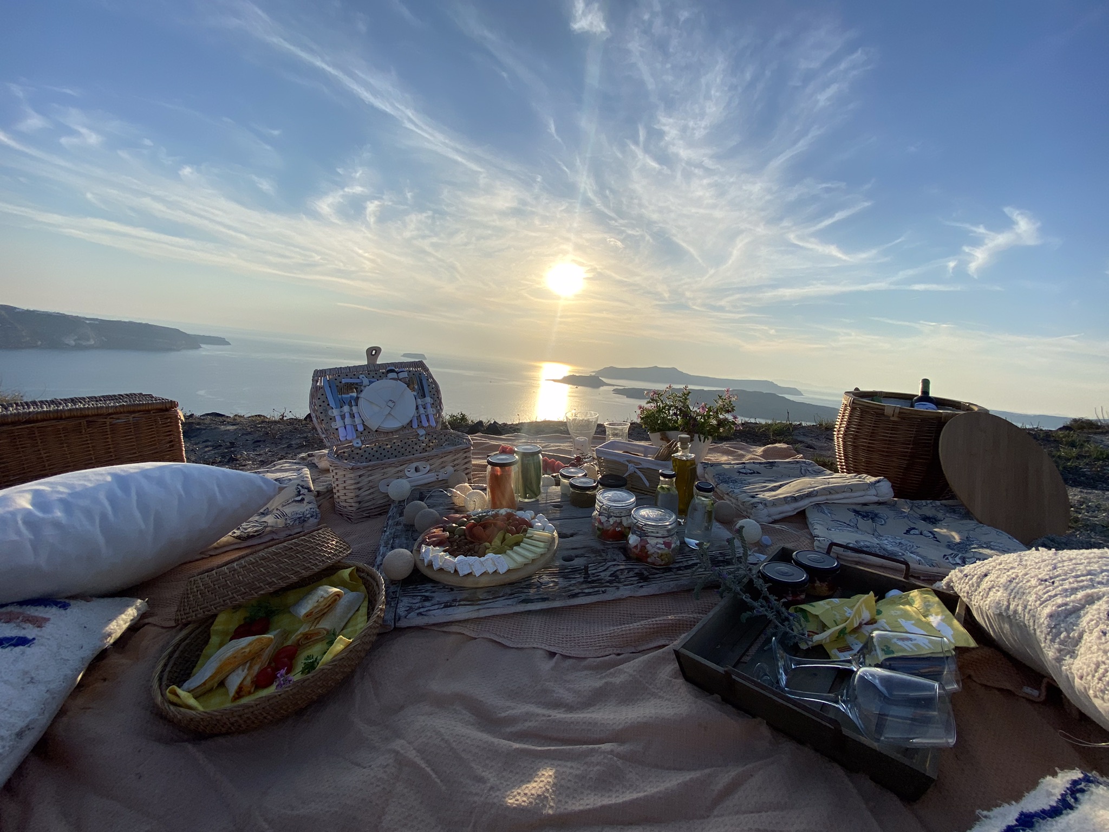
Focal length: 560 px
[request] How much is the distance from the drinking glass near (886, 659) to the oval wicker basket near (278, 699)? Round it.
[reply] 69 cm
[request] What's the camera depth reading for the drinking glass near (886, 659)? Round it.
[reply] 62 cm
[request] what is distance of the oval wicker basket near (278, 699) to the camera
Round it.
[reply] 65 cm
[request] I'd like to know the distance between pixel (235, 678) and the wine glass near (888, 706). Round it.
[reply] 74 cm
